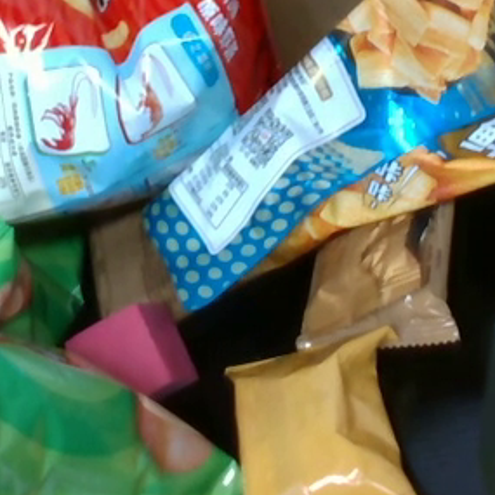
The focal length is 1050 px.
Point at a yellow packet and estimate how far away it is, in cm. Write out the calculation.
Location: (316, 442)
Edges: (239, 440), (385, 416)
Span in pixels = √((385 - 239)² + (440 - 416)²) = 148 px
Real span ≈ 5.4 cm
Distance = focal length · real span / span in pixels = 1050 · 5.4 / 148 = 38.3 cm
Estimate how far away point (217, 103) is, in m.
0.411
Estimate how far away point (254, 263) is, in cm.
38.1
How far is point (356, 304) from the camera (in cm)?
38.7
